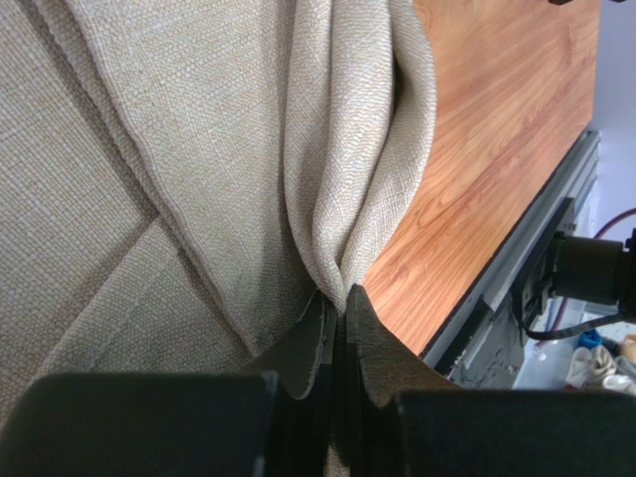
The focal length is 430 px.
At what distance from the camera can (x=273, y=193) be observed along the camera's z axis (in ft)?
0.443

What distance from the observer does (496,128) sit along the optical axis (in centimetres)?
28.1

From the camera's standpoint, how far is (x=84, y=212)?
0.096 meters

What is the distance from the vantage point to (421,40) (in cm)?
13.9

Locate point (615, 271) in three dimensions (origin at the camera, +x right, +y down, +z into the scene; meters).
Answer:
(0.269, 0.030, 0.372)

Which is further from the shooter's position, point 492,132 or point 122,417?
point 492,132

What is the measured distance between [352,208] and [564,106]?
40.0 cm

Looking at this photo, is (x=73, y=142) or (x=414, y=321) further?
(x=414, y=321)

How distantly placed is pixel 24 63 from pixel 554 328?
52.8cm

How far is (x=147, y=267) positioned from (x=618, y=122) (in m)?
0.702

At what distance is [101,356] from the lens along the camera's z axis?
102mm

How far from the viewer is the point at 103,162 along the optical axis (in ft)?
0.319

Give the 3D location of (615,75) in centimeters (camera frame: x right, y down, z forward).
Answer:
(40.5, -22.2, 55.9)

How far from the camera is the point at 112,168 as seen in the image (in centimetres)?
9.9

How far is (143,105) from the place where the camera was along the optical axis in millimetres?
99

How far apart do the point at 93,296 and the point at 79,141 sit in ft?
0.112

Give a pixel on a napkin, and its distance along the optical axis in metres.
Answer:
(112, 149), 0.099 metres

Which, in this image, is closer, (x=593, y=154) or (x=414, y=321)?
(x=414, y=321)
